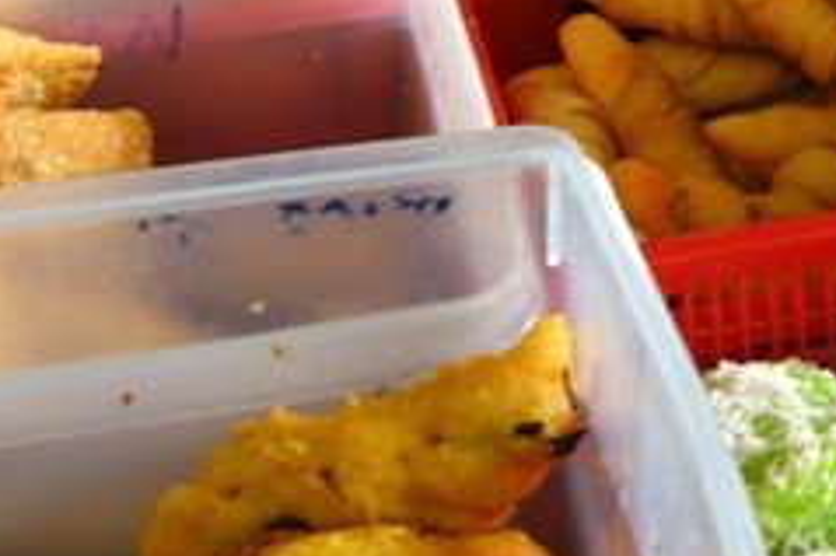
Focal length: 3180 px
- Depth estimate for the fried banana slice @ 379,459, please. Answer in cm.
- around 74.3 centimetres
